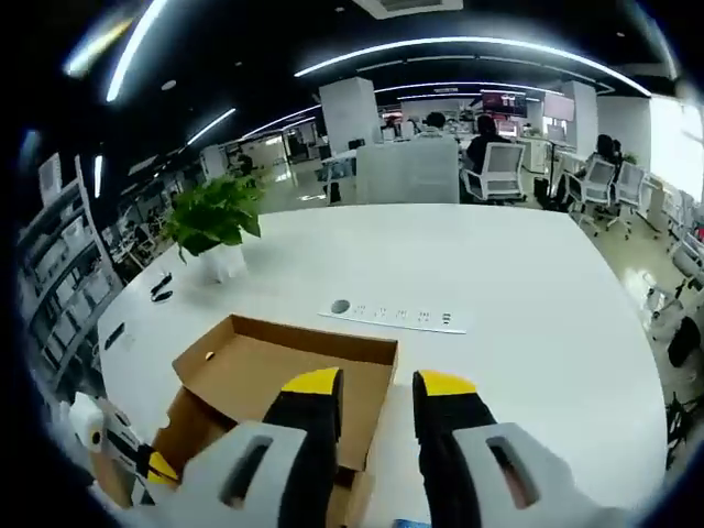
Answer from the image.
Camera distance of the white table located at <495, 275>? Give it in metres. It's 0.464 metres away.
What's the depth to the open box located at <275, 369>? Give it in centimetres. The open box located at <275, 369> sits about 27.7 centimetres away.
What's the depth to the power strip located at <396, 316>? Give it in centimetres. The depth is 42.3 centimetres.
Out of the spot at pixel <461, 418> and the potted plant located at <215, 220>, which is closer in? The spot at pixel <461, 418>, I think.
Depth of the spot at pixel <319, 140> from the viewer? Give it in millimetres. I'd say 4665 millimetres.
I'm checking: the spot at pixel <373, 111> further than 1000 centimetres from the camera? no
